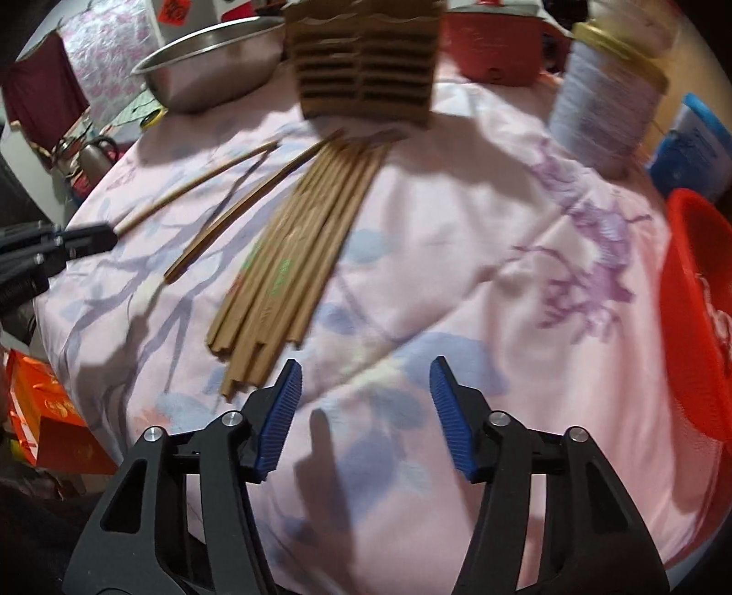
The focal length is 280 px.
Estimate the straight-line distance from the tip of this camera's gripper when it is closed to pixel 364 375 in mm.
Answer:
15

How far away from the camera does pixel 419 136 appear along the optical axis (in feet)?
0.790

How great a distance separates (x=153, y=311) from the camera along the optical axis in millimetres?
161

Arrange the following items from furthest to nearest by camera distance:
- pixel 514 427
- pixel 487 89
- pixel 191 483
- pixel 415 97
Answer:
pixel 487 89 > pixel 415 97 > pixel 191 483 > pixel 514 427

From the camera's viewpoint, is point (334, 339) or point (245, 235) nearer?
point (334, 339)

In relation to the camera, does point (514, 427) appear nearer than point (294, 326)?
Yes

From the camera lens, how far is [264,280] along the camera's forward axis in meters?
0.168

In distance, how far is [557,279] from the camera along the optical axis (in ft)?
0.541

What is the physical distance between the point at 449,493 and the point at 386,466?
0.035 m

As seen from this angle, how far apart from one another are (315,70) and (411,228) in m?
0.194

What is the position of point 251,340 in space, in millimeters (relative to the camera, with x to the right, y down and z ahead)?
(-65, 27, 148)

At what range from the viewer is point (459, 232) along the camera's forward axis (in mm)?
183

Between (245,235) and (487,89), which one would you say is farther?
(487,89)

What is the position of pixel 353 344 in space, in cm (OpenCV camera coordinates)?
(-0.7, 2.8, 15.0)

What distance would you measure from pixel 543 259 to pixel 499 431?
150 mm

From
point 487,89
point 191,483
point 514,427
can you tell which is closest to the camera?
point 514,427

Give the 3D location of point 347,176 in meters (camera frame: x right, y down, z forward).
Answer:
(-0.015, -0.092, 0.211)

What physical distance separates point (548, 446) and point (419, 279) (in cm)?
11.9

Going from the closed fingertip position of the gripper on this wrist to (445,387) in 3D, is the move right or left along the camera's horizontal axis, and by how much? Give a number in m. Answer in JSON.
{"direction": "right", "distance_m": 0.029}

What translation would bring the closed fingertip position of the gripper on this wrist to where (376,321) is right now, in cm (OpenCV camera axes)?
(0.4, -2.0, 2.6)

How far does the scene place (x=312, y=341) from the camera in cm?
15.1

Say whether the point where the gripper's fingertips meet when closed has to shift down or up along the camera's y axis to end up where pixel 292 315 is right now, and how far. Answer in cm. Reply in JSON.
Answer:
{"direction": "up", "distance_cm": 2.4}

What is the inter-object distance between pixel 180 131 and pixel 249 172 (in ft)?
0.665

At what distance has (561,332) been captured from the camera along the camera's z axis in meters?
0.147

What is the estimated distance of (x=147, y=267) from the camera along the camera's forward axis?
0.588 feet

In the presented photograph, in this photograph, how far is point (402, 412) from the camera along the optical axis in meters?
0.132

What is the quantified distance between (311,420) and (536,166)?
289mm
